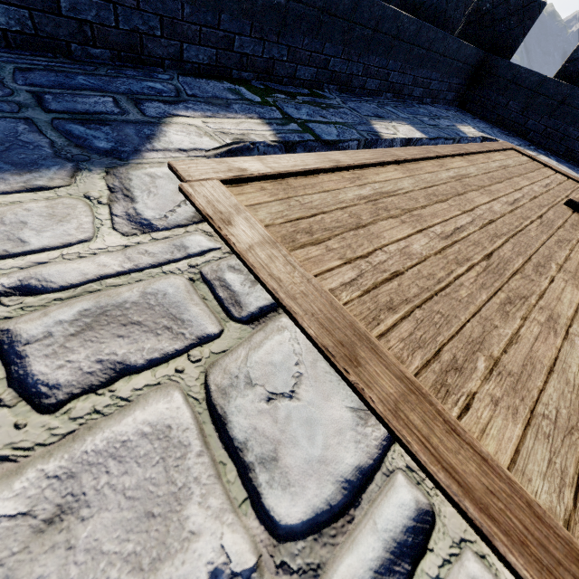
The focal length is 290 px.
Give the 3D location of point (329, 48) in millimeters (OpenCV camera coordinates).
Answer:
(514, -3076, 3693)

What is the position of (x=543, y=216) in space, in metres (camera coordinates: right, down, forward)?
(2.49, -0.71, 2.84)

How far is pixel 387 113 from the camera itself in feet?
13.6

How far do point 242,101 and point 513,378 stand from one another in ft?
9.64

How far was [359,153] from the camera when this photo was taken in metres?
2.50

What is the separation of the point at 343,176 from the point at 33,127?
72.4 inches

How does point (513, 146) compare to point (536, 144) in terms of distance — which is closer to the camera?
point (513, 146)

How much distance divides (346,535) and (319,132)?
2.88 meters

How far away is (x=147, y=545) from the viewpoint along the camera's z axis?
0.59m

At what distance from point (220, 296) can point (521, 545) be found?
1111 millimetres

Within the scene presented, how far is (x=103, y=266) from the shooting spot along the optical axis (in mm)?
1021

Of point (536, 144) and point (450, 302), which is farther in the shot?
point (536, 144)

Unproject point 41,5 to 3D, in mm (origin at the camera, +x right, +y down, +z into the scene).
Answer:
(-1751, -2000, 2041)

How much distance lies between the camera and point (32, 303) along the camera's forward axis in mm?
860

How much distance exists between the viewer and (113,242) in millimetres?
1109

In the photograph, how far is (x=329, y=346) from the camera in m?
1.01

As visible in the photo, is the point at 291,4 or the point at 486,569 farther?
the point at 291,4

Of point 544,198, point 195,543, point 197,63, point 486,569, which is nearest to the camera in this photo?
point 195,543

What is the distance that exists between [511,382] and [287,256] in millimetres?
1063

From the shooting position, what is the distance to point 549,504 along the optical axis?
0.88 meters

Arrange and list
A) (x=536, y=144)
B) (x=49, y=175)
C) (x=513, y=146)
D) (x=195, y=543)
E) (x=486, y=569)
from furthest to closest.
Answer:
(x=536, y=144) > (x=513, y=146) > (x=49, y=175) > (x=486, y=569) > (x=195, y=543)

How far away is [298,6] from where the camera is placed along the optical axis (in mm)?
3105

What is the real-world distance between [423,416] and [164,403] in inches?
30.8
